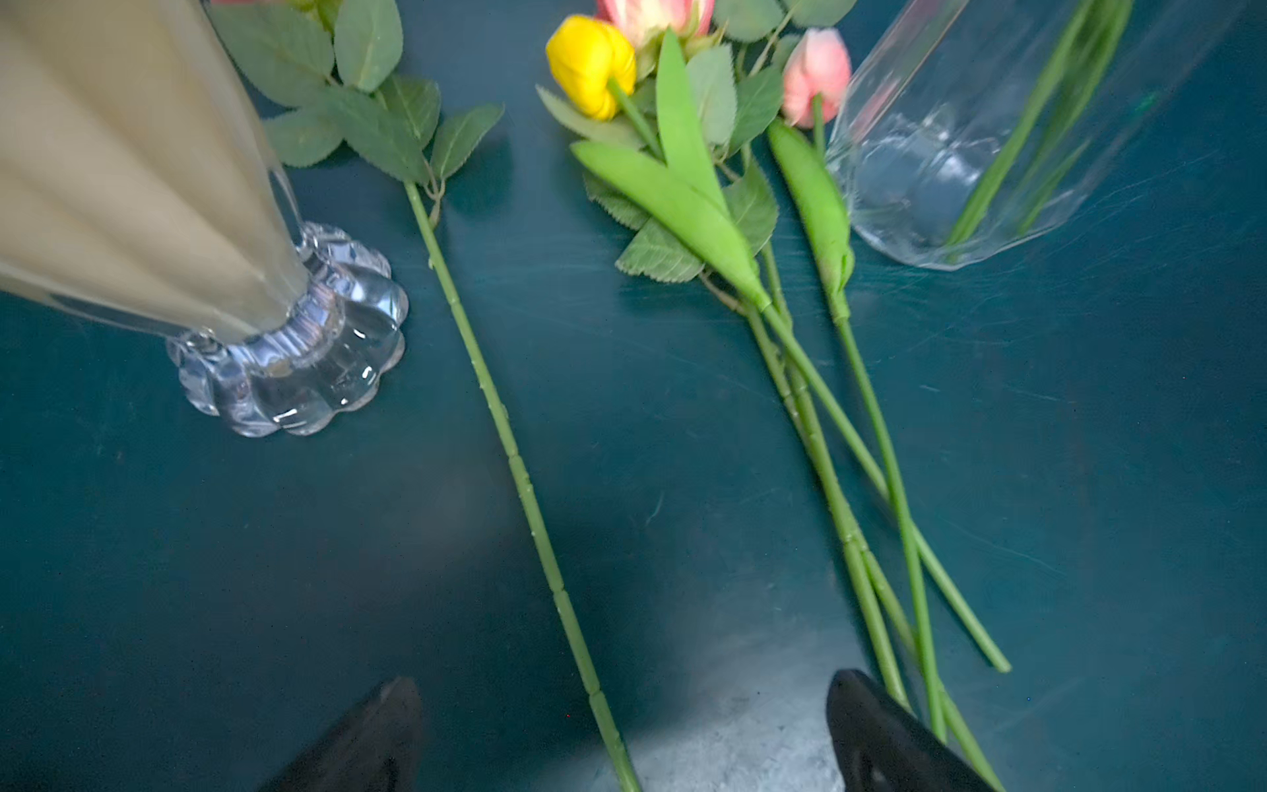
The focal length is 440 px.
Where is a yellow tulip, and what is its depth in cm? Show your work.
Location: (587, 51)
Opposite edges: (553, 35), (628, 93)
Size in the image = √((628 - 553)² + (93 - 35)²) = 95 px
Physical size ≈ 3.9 cm
Distance = focal length × physical size / size in the image = 440 × 3.9 / 95 = 18.1 cm
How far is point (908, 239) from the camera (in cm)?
20.0
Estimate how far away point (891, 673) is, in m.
0.160
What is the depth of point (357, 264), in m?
0.180
